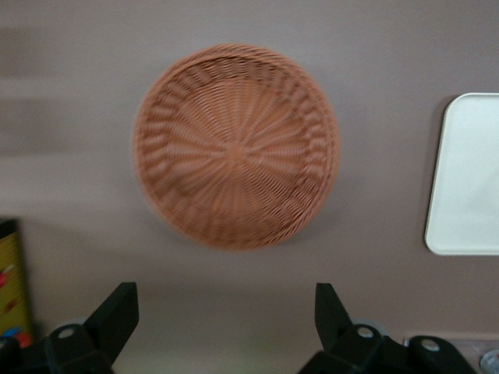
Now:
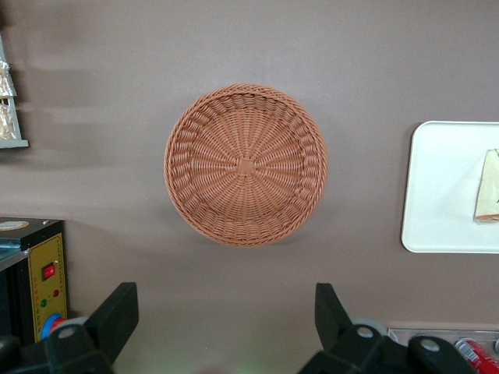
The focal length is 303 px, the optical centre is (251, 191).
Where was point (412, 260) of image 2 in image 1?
[437, 263]
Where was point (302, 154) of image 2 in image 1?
[307, 136]
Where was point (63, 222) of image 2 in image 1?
[18, 219]
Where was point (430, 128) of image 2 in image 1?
[468, 102]
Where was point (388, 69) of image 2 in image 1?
[418, 26]
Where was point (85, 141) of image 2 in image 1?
[37, 121]
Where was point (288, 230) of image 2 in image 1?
[288, 230]
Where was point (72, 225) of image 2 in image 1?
[29, 223]
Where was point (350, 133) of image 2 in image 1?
[367, 109]
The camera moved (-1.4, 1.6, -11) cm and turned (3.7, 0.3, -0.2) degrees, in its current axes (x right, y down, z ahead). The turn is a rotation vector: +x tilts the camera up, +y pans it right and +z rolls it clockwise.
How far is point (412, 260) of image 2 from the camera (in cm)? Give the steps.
Same point in image 1: (437, 263)
Lens distortion: small
Corrected for the turn = (437, 263) rotated by (-3.7, -0.3, 0.2) degrees = (438, 284)
Disparity in x = 438 - 412 = 26 px
Pixels from centre = 438 - 251 = 187 px
Depth = (focal length * move right - pixels from centre * move ahead) / disparity = (303 * (-1.4) - 187 * (-11)) / 26 = (-424.2 - (-2057)) / 26 = 1632.8 / 26 = 62.8 cm
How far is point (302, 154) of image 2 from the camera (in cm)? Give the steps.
Same point in image 1: (307, 136)
Lens distortion: small
Corrected for the turn = (307, 136) rotated by (-3.7, -0.3, 0.2) degrees = (305, 156)
Disparity in x = 305 - 302 = 3 px, too small to triangulate
Depth ~ 57.8 cm
